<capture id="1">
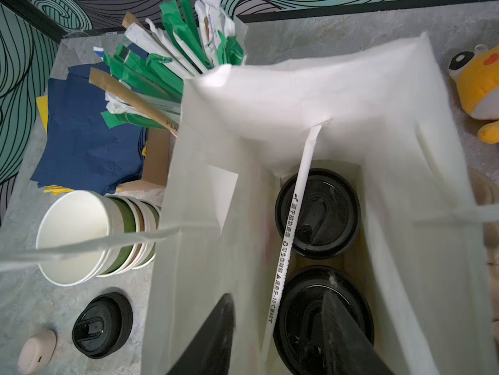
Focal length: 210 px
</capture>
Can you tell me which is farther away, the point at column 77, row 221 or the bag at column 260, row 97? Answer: point at column 77, row 221
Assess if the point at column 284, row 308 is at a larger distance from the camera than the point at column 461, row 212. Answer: Yes
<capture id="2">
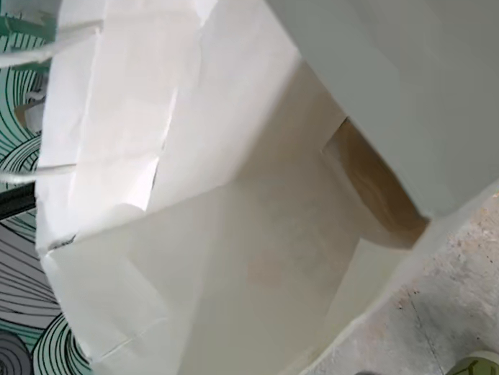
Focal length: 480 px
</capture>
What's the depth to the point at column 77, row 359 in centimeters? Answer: 82.2
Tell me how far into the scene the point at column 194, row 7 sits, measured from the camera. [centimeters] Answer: 18.4
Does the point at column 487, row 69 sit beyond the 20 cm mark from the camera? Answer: No
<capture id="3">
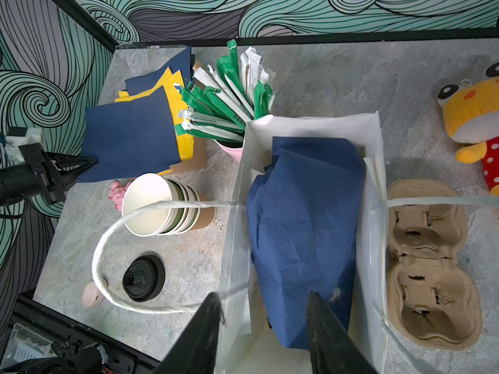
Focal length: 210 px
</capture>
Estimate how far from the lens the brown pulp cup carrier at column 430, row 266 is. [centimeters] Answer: 28.8
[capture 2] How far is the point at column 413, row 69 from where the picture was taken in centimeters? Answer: 9.7
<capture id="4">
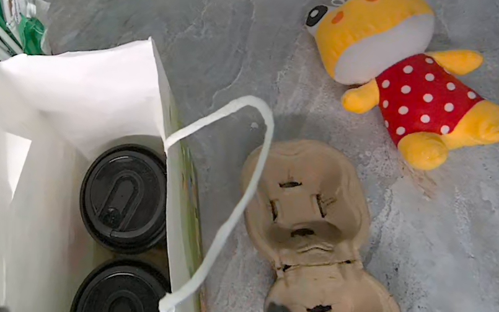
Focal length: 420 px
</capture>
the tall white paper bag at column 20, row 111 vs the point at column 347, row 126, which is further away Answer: point at column 347, row 126
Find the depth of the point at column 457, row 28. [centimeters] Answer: 56.8
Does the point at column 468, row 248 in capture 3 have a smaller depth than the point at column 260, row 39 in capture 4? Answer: Yes
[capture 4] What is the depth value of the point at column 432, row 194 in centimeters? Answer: 50.5
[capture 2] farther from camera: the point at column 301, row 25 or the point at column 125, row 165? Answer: point at column 125, row 165
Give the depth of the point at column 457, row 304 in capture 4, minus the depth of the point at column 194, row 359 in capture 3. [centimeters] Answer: 40.7
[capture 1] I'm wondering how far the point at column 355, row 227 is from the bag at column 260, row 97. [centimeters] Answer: 14.7
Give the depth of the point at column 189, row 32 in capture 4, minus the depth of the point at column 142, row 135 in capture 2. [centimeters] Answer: 32.9
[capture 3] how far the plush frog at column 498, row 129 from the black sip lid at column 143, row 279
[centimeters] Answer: 67.6
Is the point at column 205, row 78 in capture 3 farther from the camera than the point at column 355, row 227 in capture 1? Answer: Yes
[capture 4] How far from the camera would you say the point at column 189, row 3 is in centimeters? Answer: 56.6
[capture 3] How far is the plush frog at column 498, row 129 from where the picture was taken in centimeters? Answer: 29.0
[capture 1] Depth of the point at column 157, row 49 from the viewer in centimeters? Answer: 20.9
